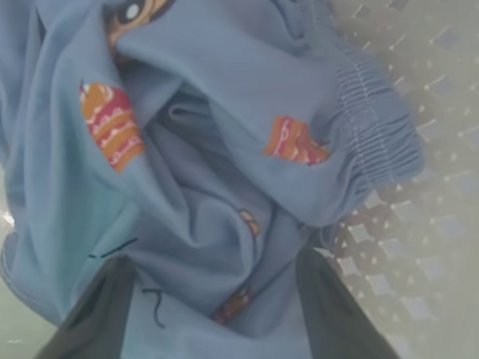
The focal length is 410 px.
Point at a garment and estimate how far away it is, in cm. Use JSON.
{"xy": [193, 147], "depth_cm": 9.9}
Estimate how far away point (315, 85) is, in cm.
9.5
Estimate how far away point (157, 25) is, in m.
0.089
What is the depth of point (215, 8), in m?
0.092
